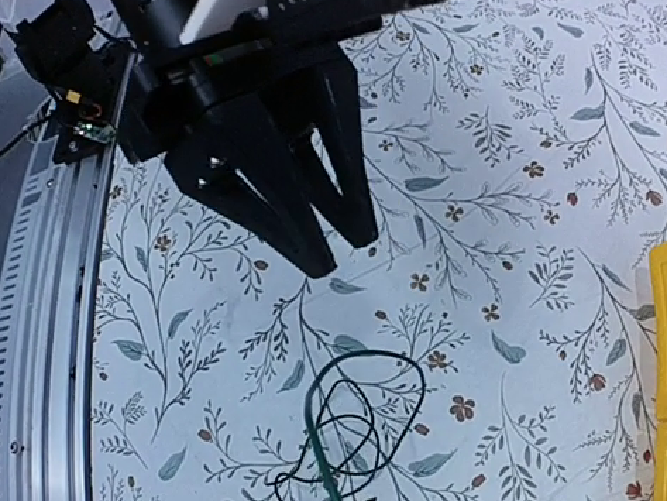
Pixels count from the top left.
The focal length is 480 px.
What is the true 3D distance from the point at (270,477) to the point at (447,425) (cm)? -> It comes to 12.0 cm.
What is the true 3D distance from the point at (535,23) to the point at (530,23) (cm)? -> It comes to 0.5 cm.
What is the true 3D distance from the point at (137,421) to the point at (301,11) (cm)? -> It comes to 30.5 cm.
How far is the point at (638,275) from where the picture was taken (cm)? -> Its depth is about 30.3 cm.
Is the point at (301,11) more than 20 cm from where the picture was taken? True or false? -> false
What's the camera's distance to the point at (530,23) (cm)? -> It's roughly 45.0 cm from the lens.
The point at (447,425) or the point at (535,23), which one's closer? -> The point at (447,425) is closer to the camera.
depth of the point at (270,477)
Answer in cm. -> Approximately 28.7 cm.
